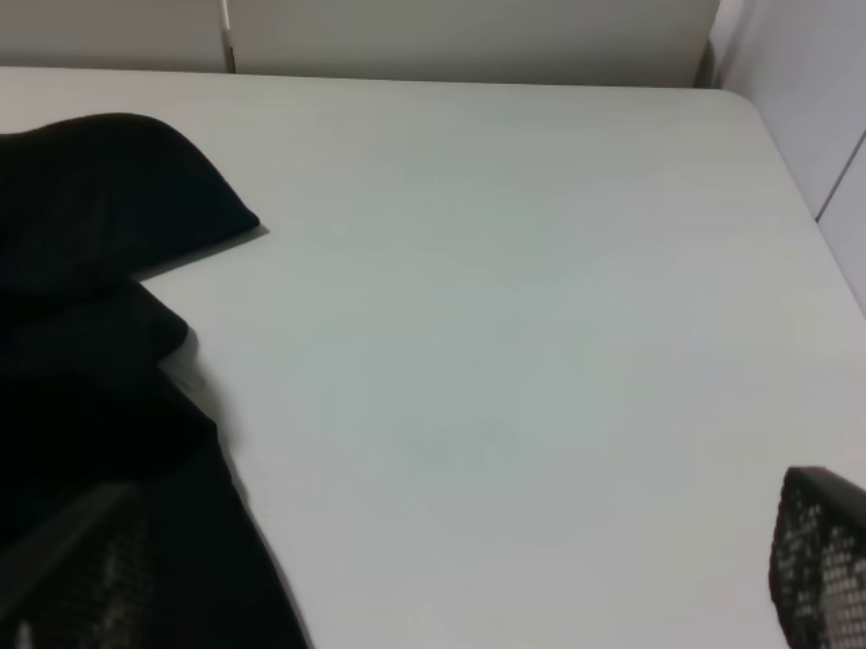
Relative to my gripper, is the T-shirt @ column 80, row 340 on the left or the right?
left
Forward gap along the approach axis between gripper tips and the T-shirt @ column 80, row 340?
32.5 centimetres
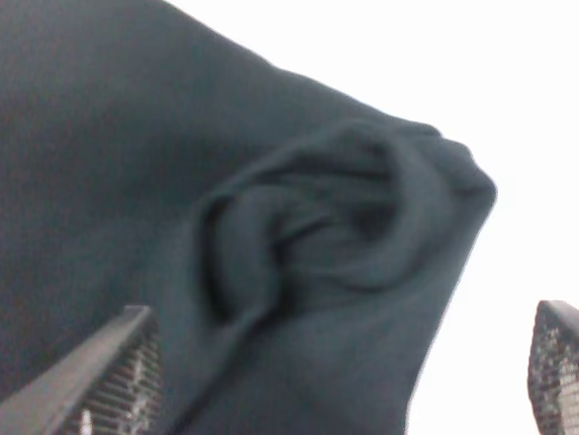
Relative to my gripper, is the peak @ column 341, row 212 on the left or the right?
right
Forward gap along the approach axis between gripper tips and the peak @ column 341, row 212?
17.9 centimetres
